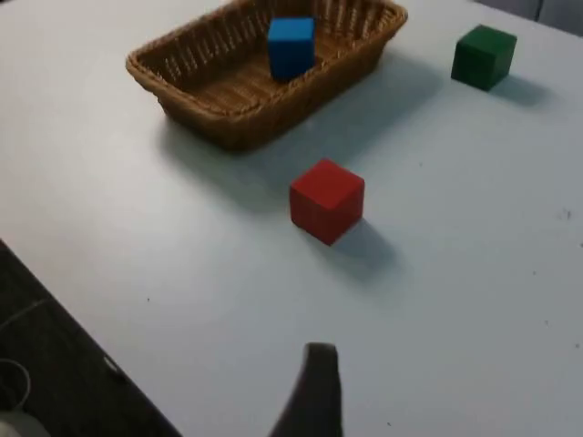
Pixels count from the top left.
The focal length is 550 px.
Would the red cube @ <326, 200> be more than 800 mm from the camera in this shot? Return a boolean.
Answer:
False
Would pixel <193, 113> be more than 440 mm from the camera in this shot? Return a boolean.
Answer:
True
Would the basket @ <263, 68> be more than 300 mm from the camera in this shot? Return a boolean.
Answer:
True
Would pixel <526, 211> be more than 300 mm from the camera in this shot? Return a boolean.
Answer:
True
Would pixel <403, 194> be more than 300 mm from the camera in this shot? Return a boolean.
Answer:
True
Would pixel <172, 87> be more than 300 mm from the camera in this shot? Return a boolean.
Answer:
True
